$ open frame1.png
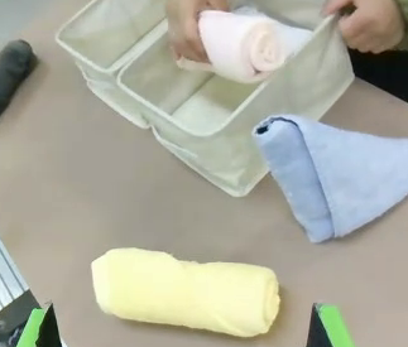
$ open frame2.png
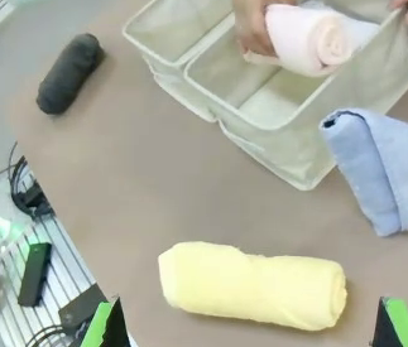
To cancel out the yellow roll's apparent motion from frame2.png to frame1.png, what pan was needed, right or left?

left

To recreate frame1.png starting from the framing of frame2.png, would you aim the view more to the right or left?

right

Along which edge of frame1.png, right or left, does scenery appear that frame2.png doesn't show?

right

